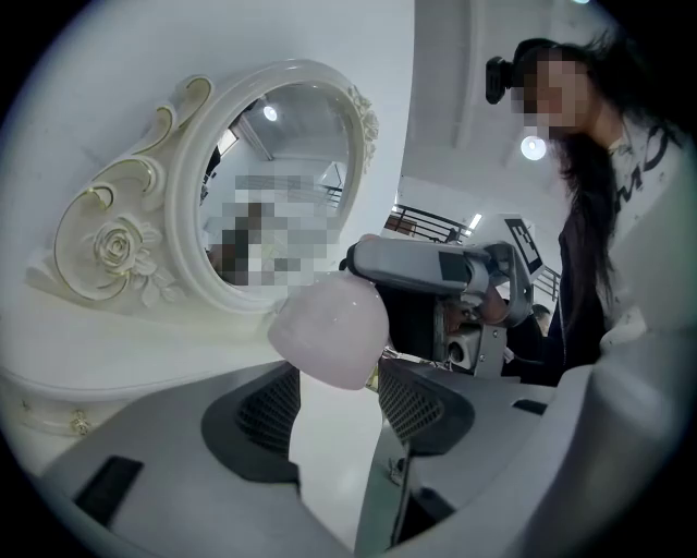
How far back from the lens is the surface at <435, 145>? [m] 3.366 m
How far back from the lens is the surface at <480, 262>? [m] 0.101 m
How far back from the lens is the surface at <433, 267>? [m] 0.089 m
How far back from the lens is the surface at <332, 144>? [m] 0.401 m
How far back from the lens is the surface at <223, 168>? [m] 0.202 m
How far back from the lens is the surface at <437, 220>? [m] 3.390 m
